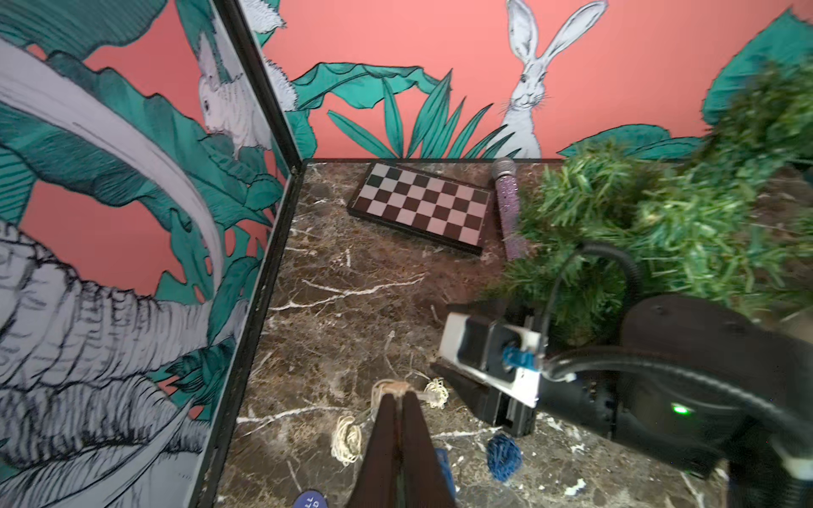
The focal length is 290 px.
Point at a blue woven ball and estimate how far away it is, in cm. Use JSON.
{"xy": [504, 456], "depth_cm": 38.5}
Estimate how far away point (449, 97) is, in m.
0.596
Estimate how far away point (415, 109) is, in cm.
62.0
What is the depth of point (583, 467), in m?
0.377
